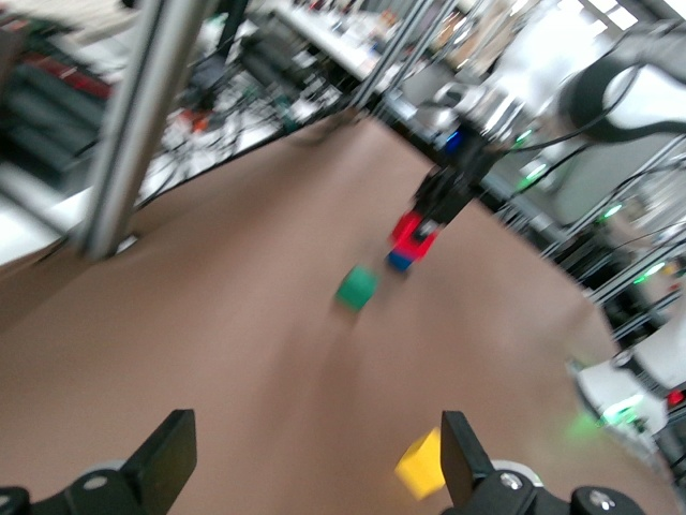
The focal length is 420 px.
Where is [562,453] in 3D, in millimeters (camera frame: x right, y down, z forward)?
(408, 361, 778)

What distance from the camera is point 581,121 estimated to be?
0.52 metres

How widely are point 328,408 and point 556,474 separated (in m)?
0.47

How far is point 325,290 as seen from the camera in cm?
72.2

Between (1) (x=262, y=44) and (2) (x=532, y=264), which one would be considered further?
(2) (x=532, y=264)

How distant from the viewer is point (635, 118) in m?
0.50

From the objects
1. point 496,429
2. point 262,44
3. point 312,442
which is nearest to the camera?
point 312,442

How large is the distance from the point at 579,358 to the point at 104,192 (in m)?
1.18

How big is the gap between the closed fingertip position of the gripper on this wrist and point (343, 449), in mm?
395

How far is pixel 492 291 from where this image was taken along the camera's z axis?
1.12 meters

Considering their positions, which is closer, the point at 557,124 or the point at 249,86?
the point at 557,124

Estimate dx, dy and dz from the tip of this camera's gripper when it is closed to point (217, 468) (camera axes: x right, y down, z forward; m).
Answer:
(-0.122, 0.148, 0.257)

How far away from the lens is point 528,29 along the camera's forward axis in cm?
55.9

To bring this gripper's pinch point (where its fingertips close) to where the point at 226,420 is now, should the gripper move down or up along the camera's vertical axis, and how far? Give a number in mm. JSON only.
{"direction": "down", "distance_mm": 114}

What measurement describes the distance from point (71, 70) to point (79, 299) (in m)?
0.44

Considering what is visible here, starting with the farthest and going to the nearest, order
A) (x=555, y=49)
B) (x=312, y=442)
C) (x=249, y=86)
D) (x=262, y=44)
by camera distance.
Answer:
(x=262, y=44), (x=249, y=86), (x=555, y=49), (x=312, y=442)

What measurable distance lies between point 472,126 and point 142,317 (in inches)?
19.39

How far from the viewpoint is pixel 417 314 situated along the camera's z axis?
0.83 m

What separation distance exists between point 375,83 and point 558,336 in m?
0.99

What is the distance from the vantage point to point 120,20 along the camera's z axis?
94.4cm

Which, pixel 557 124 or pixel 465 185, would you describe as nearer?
pixel 557 124

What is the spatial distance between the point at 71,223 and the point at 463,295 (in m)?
0.81

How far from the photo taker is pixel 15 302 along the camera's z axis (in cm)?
42.4

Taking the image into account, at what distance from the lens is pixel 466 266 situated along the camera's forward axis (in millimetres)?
1139

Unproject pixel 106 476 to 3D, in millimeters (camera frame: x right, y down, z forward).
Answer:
(-62, 55, 106)

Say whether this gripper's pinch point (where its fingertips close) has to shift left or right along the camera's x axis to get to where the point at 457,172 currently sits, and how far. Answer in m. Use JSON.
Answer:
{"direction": "right", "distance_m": 0.175}

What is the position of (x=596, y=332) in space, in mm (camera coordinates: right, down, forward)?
(832, 232, 1371)
